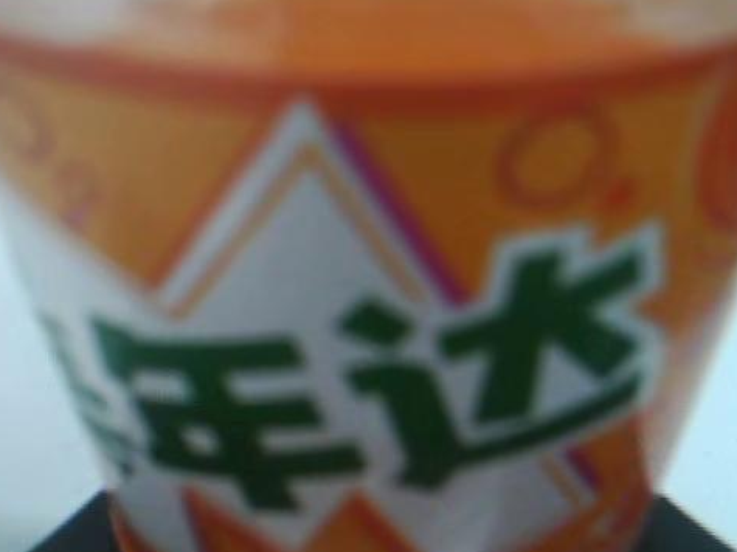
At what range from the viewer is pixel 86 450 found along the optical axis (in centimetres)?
19.6

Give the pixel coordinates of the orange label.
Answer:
[370, 371]

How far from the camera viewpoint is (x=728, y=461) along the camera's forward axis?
0.651ft

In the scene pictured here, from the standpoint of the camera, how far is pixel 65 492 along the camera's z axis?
18.8 centimetres

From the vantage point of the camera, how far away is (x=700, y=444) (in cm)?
20.2

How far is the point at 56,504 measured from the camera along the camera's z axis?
0.186 meters
